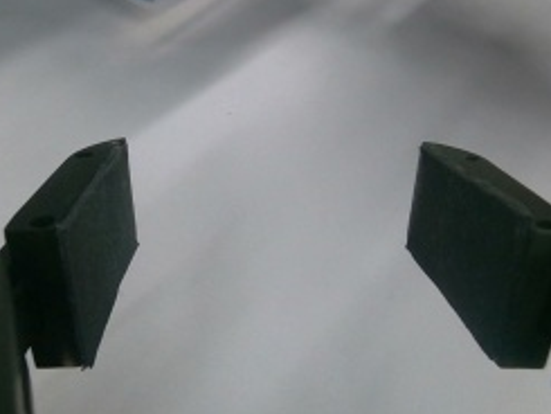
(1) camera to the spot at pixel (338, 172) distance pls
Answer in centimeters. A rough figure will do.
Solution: The spot at pixel (338, 172) sits about 20 cm away.
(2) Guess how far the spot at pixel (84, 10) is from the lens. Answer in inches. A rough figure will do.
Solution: Close to 7 in.
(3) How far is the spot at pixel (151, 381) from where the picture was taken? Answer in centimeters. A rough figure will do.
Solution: Maybe 14 cm.
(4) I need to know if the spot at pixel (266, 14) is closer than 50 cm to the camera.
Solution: Yep.
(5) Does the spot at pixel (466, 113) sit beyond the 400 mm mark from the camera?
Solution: Nope.
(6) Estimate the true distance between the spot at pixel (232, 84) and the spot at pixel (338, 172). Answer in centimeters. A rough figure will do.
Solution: Around 6 cm.
